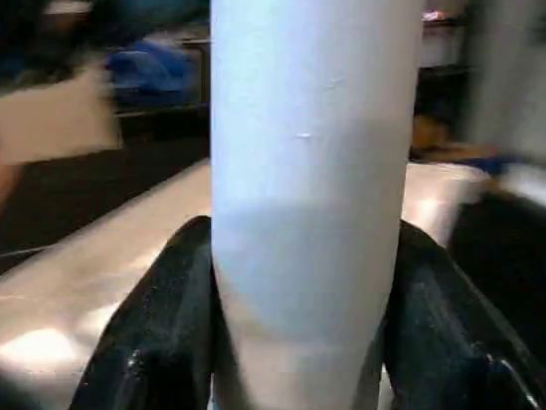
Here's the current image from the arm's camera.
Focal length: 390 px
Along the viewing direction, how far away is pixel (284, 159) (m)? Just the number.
0.07

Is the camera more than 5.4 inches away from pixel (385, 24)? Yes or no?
no

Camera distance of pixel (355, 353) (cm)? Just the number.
8

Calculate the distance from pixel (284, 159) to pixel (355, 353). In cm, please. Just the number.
4

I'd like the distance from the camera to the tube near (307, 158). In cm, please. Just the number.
7

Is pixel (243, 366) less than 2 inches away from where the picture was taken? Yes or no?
no

